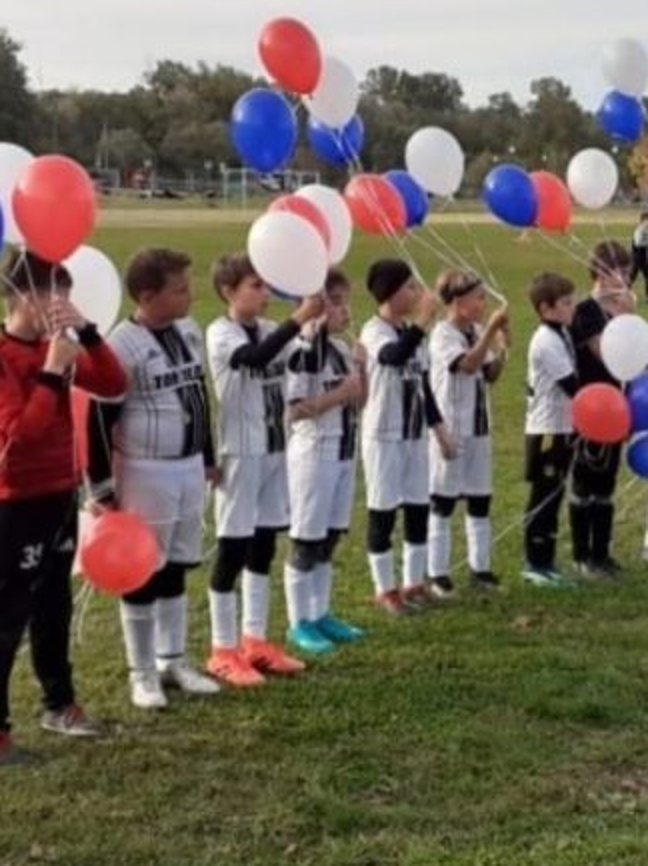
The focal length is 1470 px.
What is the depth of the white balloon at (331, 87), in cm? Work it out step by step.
Edge pixels: (344, 62), (316, 123)
Real size ≈ 32.4 cm
Size in the image = √((344 − 316)² + (123 − 62)²) = 67 px
Distance = focal length × real size / size in the image = 1470 × 32.4 / 67 = 710.9 cm
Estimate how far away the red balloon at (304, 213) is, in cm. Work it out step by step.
Edge pixels: (272, 200), (331, 242)
Real size ≈ 31.3 cm
Size in the image = √((331 − 272)² + (242 − 200)²) = 72 px
Distance = focal length × real size / size in the image = 1470 × 31.3 / 72 = 639.0 cm
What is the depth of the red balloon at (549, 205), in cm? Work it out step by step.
Edge pixels: (548, 171), (555, 233)
Real size ≈ 35.3 cm
Size in the image = √((555 − 548)² + (233 − 171)²) = 62 px
Distance = focal length × real size / size in the image = 1470 × 35.3 / 62 = 837.0 cm
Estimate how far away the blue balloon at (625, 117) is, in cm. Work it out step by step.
Edge pixels: (621, 91), (621, 144)
Real size ≈ 32.0 cm
Size in the image = 144 − 91 = 53 px
Distance = focal length × real size / size in the image = 1470 × 32.0 / 53 = 887.5 cm
